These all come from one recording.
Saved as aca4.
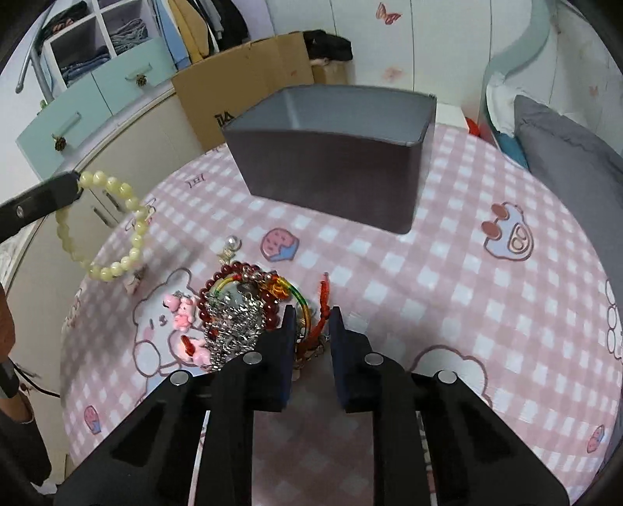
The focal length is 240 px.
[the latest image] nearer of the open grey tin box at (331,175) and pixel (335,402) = Pixel (335,402)
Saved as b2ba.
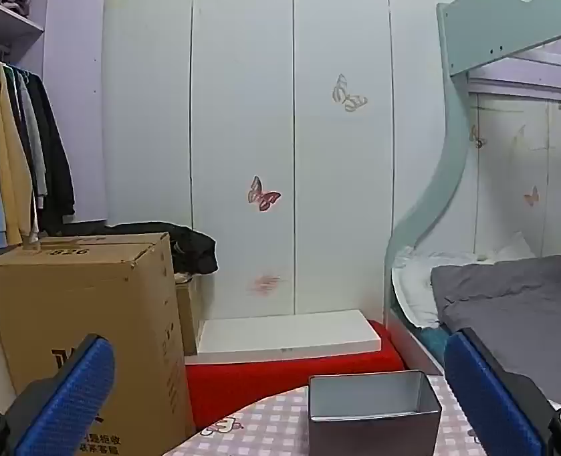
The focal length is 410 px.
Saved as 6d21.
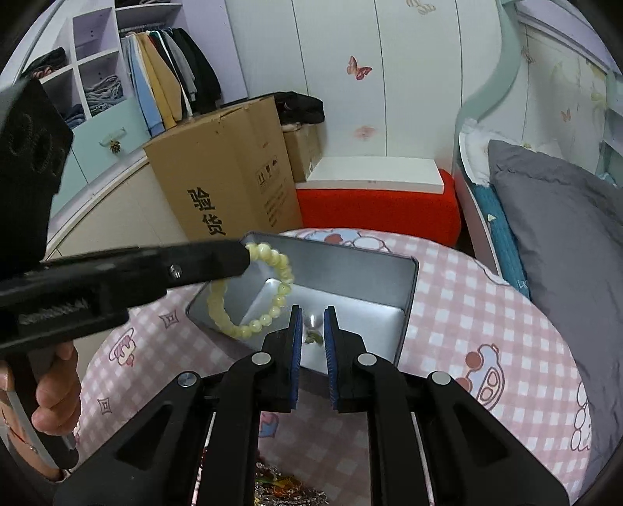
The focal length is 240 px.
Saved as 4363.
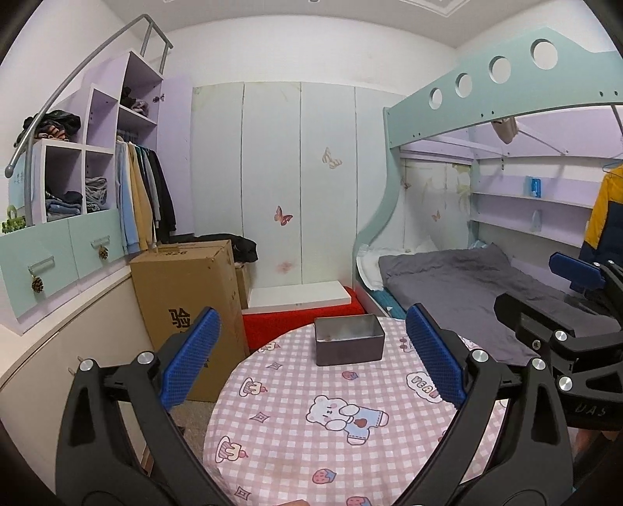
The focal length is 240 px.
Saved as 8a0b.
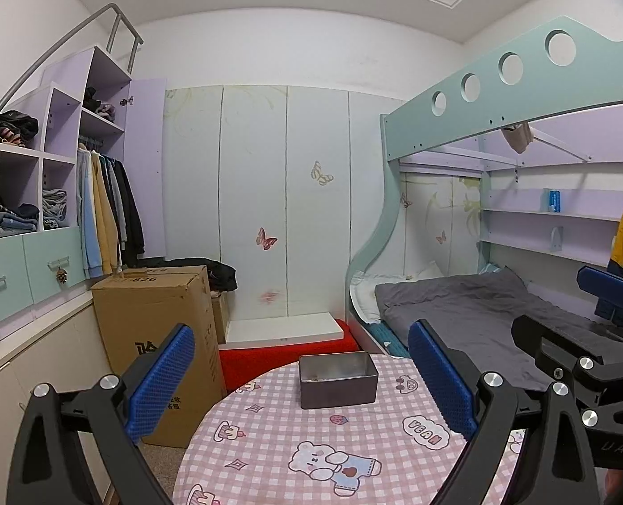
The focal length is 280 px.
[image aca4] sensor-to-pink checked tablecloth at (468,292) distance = 119mm
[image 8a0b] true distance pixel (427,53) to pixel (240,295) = 2320mm
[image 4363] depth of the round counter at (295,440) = 270mm
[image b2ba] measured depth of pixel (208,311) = 1635mm
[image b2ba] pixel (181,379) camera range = 1145mm
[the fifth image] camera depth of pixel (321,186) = 1628mm
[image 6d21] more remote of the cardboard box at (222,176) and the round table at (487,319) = The cardboard box
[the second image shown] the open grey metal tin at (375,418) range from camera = 383mm
